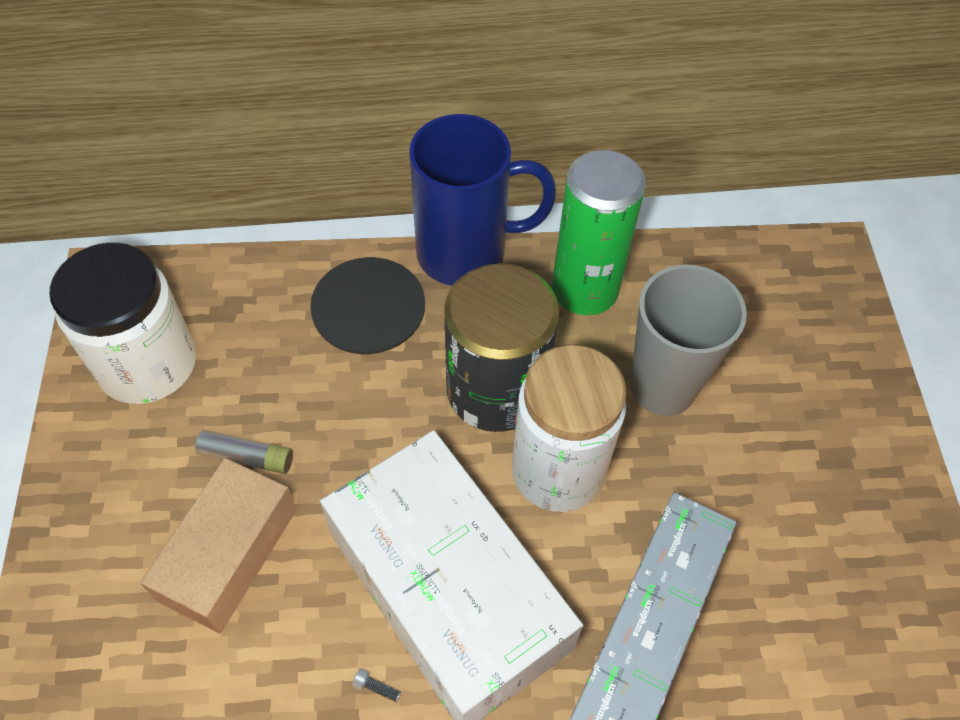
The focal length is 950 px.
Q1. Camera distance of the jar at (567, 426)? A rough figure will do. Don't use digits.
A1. fifty-five centimetres

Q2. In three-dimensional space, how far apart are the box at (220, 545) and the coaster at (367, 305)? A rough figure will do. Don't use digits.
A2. twenty-two centimetres

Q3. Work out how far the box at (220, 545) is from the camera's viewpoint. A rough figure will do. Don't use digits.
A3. fifty-nine centimetres

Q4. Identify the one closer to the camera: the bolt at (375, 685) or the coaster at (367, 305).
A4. the bolt

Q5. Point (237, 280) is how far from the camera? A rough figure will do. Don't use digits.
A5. seventy-five centimetres

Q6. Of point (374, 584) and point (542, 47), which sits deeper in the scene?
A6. point (542, 47)

